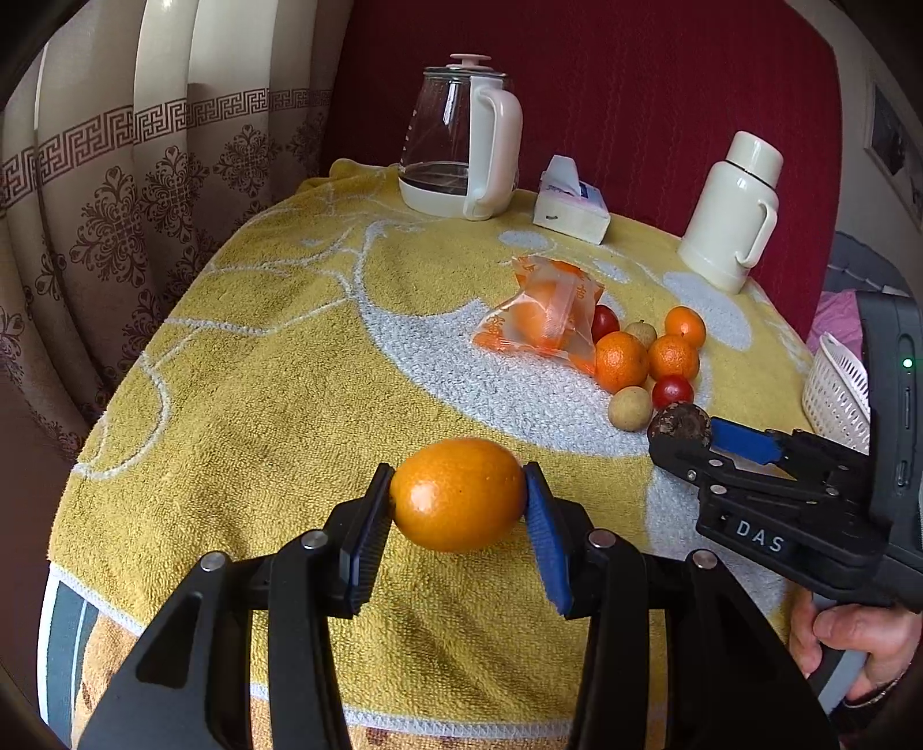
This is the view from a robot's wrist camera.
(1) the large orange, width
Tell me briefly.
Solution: Just about 40 millimeters.
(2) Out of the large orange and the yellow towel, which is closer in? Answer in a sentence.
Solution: The large orange is nearer the lens.
